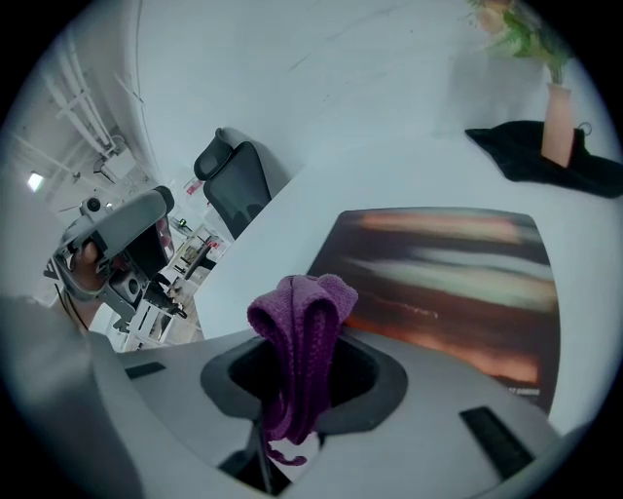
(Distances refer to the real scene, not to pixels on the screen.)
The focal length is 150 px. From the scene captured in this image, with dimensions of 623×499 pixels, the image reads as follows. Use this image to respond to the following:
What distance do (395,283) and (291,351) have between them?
9.5cm

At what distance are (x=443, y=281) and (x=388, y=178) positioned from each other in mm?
195

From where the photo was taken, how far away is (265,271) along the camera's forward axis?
0.23m

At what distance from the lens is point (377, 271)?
0.417 ft

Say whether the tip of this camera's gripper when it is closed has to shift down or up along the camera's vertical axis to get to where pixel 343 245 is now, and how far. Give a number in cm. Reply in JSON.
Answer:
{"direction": "up", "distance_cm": 5.8}

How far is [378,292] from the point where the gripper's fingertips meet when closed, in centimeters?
6.7

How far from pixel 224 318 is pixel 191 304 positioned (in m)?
2.95

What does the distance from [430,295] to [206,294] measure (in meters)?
0.39

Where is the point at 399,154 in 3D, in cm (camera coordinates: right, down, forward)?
(19.0, -20.2, 25.2)

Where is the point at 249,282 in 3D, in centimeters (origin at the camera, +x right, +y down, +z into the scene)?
(-10.0, 5.4, 23.1)

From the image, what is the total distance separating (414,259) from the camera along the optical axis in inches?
4.48

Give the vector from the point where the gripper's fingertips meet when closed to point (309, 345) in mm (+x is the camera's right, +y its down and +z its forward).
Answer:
(6, 1, -31)

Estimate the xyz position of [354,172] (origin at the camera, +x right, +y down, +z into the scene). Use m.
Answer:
(0.097, -0.167, 0.292)

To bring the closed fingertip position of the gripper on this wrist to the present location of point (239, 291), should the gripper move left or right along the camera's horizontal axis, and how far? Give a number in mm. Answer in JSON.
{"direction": "left", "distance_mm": 110}

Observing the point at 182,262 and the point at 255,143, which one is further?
the point at 182,262

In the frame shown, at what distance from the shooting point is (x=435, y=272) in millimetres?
97

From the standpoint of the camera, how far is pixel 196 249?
11.355 ft

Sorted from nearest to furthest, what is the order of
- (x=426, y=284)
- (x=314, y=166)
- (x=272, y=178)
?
(x=426, y=284) → (x=314, y=166) → (x=272, y=178)

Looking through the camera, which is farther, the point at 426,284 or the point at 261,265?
the point at 261,265

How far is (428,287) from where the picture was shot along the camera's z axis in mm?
94

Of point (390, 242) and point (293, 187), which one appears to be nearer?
point (390, 242)

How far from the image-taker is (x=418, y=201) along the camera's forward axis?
0.16 meters

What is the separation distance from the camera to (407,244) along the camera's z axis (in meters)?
0.13

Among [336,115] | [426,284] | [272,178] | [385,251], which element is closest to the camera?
[426,284]

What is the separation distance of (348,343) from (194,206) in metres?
1.64

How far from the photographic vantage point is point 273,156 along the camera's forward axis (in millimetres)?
581

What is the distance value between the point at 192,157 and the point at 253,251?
1309 mm
